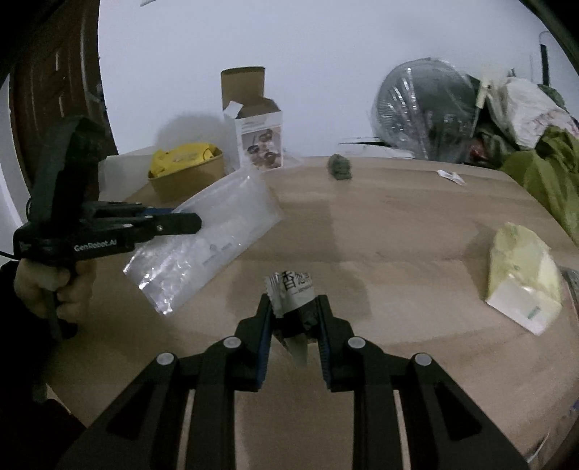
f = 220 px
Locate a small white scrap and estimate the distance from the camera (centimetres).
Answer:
(452,177), 37 cm
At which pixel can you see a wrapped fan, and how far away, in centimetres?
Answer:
(426,112), 50 cm
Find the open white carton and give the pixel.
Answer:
(259,136)
